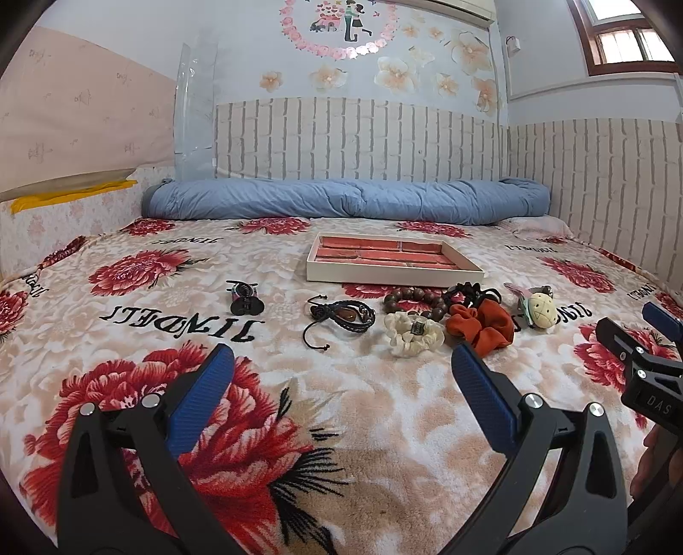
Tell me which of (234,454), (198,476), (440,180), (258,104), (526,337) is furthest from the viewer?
(440,180)

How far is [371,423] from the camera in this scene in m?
0.187

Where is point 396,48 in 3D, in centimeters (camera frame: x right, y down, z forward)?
(33.1, -134.1, 112.7)

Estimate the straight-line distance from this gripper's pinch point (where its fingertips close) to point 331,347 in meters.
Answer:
0.169

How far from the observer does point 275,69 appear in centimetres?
114.6

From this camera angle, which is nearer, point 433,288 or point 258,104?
point 433,288

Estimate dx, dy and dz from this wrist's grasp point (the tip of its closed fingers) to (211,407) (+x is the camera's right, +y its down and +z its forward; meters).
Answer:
(-0.050, 0.017, -0.048)

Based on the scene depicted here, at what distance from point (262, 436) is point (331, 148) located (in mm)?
1436

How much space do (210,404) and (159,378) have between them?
0.184 meters

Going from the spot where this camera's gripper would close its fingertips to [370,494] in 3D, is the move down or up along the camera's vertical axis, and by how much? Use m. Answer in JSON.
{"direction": "down", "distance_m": 0.110}

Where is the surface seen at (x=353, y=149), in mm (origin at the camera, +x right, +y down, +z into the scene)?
(66, -683, 1363)

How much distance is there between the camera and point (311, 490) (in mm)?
127

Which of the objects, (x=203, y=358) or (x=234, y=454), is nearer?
(x=234, y=454)

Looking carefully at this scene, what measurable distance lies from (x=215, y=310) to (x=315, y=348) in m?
0.164

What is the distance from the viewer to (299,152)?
134.8cm

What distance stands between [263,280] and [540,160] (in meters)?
1.570

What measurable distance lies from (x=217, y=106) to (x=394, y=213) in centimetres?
119.1

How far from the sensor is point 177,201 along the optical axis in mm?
971

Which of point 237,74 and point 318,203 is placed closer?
point 318,203

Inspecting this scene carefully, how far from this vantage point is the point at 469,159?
1.405 m

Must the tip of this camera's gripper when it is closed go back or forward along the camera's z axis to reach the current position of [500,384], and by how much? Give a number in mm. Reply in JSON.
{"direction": "back", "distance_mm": 56}

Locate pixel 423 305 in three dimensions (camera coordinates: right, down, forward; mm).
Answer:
(129, 51, 399)

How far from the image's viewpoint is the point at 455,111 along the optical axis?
4.234 feet

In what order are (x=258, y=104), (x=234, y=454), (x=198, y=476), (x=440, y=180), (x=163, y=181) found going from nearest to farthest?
1. (x=198, y=476)
2. (x=234, y=454)
3. (x=163, y=181)
4. (x=258, y=104)
5. (x=440, y=180)

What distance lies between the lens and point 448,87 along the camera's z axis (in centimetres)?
123.0

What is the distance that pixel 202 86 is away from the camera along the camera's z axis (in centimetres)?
111.7

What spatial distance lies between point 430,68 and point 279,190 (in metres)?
1.215
